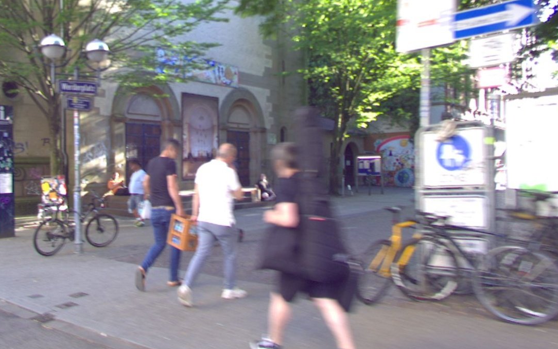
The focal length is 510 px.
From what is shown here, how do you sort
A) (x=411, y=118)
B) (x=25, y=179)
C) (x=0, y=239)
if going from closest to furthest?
1. (x=0, y=239)
2. (x=25, y=179)
3. (x=411, y=118)

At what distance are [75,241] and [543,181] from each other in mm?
6960

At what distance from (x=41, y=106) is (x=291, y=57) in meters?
17.3

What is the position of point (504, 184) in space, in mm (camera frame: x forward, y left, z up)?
(5537, -2191, -88)

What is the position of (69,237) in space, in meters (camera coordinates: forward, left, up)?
(8.73, 3.72, -1.10)

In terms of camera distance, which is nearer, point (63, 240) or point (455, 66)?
point (63, 240)

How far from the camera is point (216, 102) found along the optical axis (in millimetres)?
21095

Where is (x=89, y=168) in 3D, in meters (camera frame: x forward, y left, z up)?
(15.83, 6.09, 0.18)

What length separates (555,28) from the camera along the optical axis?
5367 mm

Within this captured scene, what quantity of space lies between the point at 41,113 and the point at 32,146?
1.09 metres

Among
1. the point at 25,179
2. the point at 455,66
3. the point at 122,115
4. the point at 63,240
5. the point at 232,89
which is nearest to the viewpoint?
the point at 63,240

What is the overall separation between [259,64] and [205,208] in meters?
19.3

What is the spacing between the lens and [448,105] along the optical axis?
110 ft

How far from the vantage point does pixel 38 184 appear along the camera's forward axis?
15.1 meters

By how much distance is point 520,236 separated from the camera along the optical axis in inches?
189

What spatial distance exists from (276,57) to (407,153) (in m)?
13.4

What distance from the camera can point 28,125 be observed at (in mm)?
14926

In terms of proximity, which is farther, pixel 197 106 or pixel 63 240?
pixel 197 106

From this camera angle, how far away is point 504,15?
18.3 ft

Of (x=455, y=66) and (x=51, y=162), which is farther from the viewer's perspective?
(x=455, y=66)

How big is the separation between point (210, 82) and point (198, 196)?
632 inches

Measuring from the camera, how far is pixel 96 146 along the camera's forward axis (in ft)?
52.7

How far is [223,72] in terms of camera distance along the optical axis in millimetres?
21405
